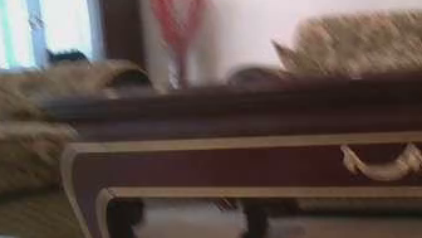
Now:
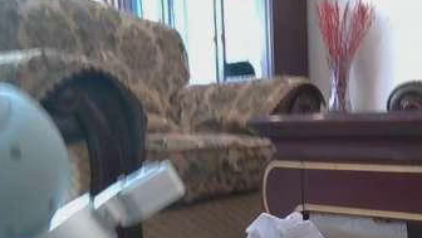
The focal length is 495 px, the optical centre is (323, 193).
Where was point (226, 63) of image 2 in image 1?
[49, 51]
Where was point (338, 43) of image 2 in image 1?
[173, 29]
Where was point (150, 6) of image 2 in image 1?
out of view
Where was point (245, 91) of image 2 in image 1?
[60, 78]
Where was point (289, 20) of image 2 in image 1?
[119, 4]
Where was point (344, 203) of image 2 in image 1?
[155, 185]
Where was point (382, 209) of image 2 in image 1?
[193, 189]
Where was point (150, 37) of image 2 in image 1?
out of view
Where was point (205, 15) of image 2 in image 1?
out of view
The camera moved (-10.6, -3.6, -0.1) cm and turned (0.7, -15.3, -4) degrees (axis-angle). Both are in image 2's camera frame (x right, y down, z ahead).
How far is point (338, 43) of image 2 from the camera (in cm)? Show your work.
In image 1: (173, 29)
Lens distortion: small
With the camera's turn undone = (173, 29) rotated by (-0.7, 15.3, 4) degrees = (321, 37)
Parallax in x = 321 − 338 = -17 px
Pixels from centre = 321 − 323 = -2 px
Depth = (focal length × move right − pixels from centre × move ahead) / parallax = (495 × (-10.6) − (-2) × (-0.1)) / (-17) = (-5247 − 0.2) / (-17) = -5247.2 / (-17) = 308.7 cm
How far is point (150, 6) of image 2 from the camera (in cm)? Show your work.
In image 1: out of view, so can't triangulate
Depth by eye ≈ 366.6 cm
